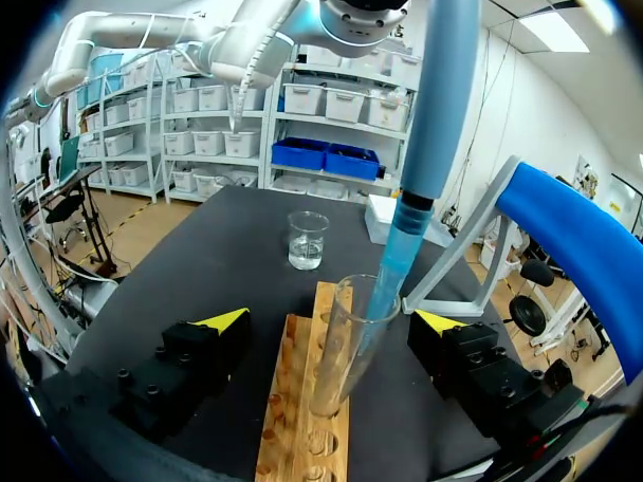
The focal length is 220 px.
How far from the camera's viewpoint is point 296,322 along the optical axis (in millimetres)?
270

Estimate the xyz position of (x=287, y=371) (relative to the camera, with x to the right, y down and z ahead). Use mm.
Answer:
(-39, 144, 214)

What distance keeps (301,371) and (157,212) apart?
7.761 feet

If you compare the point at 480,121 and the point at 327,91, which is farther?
the point at 480,121

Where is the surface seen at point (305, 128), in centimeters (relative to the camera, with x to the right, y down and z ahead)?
(-17.4, -112.3, 203.1)

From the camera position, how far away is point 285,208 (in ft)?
1.86

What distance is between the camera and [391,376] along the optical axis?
9.04 inches

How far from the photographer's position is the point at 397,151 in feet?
6.71

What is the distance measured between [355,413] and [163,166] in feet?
8.25

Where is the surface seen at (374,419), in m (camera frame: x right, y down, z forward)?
(0.055, 0.196, 0.181)

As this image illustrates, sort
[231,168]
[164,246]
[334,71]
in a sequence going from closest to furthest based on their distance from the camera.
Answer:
[164,246] < [334,71] < [231,168]

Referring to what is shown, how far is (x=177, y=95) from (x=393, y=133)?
6.542 ft

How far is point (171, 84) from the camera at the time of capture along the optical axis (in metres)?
1.58

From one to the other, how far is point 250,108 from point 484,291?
1.91 meters

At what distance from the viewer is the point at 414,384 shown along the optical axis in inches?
8.61

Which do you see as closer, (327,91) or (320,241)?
(320,241)

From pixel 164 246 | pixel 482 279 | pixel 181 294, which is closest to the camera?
pixel 181 294

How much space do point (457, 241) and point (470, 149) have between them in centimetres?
237.2

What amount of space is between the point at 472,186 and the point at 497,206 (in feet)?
8.34

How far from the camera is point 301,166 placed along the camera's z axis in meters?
1.66

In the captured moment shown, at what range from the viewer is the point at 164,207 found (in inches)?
75.88

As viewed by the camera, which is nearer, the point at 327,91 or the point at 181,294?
the point at 181,294

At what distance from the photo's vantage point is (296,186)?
198.1cm
